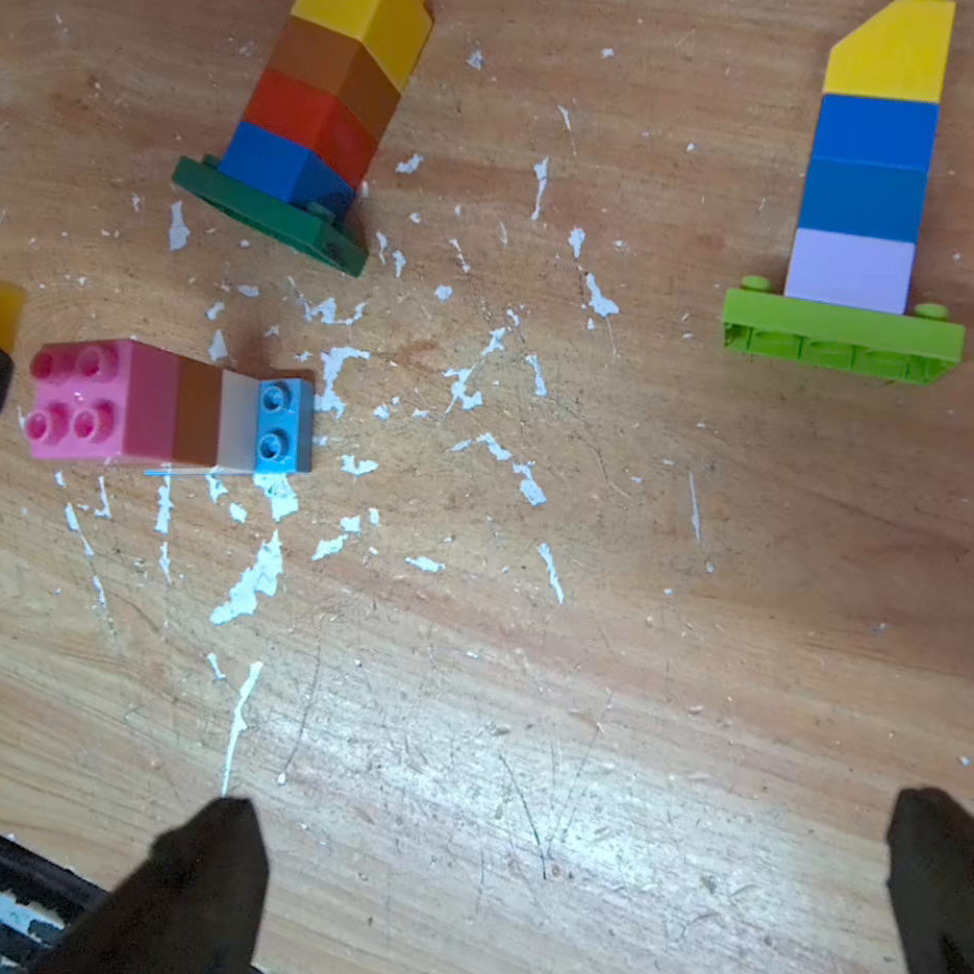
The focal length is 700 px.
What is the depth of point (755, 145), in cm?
23.9
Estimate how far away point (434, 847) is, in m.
0.230
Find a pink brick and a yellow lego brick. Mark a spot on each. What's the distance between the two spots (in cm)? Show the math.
Pink brick: pixel (105, 388), depth ≈ 20.0 cm
Yellow lego brick: pixel (891, 58), depth ≈ 20.2 cm
Offset across the image ≈ 24.1 cm
Depth offset = 20.2 - 20.0 = 0.2 cm
Distance = sqrt(offset across the image^2 + depth offset^2) = sqrt(24.1^2 + 0.2^2) = 24.1 cm
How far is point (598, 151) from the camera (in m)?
0.251
